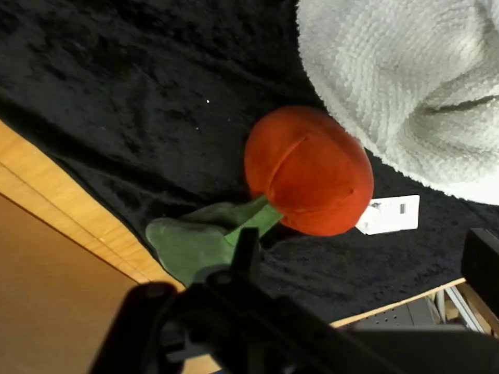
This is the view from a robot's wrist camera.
Suppose each object is pasted where the other one was. Is the red plush now to the right or left of the white tag at x=389, y=216?
a. right
b. left
a

Sweeping across the picture rightward, which of the white tag at x=389, y=216 or the red plush gets touched first?
a. the white tag
b. the red plush
b

With view-space z negative in front of the camera, would the red plush or the white tag at x=389, y=216 have a z of smaller magnitude? Select the white tag at x=389, y=216 or the red plush.
a. the white tag
b. the red plush
b

First claim: the red plush is closer to the camera than the white tag at x=389, y=216. Second claim: the white tag at x=389, y=216 is closer to the camera than the red plush. Which should be accepted, the second claim or the first claim?
a. the second claim
b. the first claim
b

